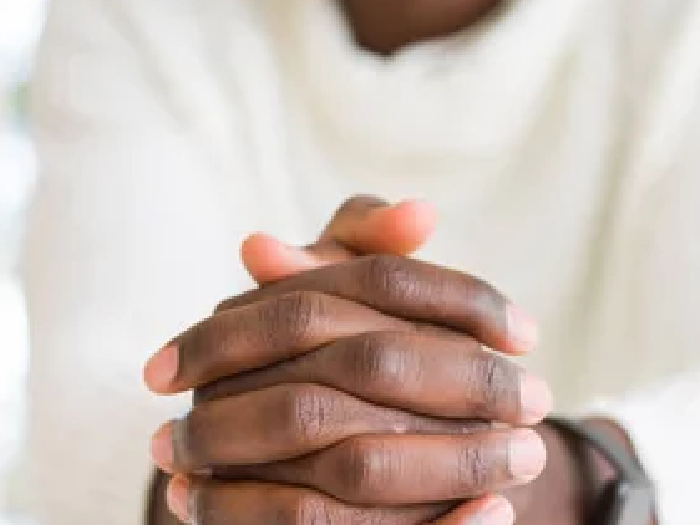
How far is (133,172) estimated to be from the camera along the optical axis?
1037mm

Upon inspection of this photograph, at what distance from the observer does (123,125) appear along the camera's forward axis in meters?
1.07

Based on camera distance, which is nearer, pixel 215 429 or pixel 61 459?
pixel 215 429

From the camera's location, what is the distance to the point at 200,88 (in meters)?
1.12

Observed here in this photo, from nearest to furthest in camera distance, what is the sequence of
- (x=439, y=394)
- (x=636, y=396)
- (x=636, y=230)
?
(x=439, y=394), (x=636, y=396), (x=636, y=230)

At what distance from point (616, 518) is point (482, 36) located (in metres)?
0.48

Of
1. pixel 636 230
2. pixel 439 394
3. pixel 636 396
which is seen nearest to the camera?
pixel 439 394

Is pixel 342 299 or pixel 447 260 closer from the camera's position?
pixel 342 299

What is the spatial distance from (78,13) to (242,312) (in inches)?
23.0

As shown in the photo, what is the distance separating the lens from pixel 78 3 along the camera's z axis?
117 cm

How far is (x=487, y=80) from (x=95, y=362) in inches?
14.2

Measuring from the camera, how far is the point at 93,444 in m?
0.87

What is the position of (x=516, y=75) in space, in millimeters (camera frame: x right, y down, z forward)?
(117, -131, 1113)

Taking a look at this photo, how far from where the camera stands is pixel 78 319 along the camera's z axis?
96cm

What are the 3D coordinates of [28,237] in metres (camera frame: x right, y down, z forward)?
(-0.21, -0.02, 1.07)

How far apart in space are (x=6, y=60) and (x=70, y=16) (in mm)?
2613

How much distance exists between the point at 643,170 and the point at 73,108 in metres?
0.39

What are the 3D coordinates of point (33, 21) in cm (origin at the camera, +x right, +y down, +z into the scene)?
(-72, -55, 363)

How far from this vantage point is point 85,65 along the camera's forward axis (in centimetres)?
112

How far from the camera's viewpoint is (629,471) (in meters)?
0.74

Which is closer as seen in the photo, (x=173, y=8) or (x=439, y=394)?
(x=439, y=394)

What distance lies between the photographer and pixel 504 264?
1121 mm

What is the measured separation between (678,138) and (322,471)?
516 millimetres
